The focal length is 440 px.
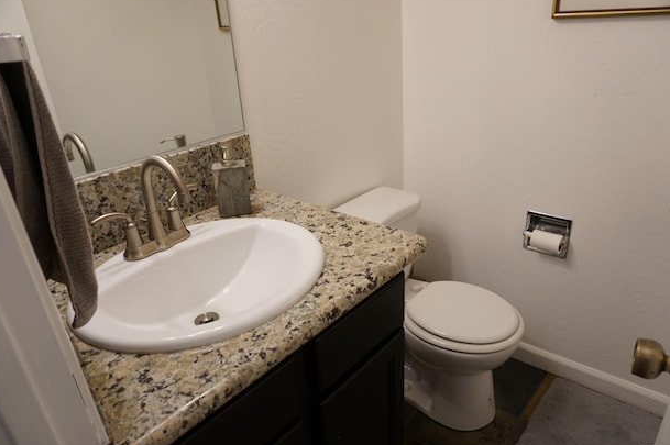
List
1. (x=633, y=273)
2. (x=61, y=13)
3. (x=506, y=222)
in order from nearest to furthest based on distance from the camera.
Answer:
1. (x=61, y=13)
2. (x=633, y=273)
3. (x=506, y=222)

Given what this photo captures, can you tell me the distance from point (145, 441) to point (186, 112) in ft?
2.79

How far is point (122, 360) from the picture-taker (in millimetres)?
675

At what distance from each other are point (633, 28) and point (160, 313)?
1.47 metres

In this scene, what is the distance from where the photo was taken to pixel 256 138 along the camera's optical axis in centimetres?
132

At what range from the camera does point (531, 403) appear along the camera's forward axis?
1.64 meters

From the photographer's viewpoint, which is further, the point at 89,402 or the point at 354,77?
the point at 354,77

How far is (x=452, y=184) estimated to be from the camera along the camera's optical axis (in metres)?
1.82

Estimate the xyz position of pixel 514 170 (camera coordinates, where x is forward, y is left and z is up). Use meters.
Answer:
(1.62, -0.67, 0.19)

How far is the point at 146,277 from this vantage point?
0.90m

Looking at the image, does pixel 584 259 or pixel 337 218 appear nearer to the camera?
pixel 337 218

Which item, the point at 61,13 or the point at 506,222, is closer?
the point at 61,13

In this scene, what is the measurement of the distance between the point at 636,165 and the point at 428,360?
903mm

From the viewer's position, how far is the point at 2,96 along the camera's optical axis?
0.40 meters

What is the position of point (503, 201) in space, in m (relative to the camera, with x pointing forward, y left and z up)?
(1.69, -0.65, 0.08)

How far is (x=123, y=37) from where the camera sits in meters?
1.01

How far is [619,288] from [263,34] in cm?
143

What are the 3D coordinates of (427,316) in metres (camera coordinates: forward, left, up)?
(1.47, -0.31, -0.32)

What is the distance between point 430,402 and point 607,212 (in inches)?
35.9

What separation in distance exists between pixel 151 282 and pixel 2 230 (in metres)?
0.61

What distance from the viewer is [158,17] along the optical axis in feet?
3.54

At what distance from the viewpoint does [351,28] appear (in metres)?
1.52

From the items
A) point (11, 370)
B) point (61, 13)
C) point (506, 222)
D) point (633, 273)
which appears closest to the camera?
point (11, 370)
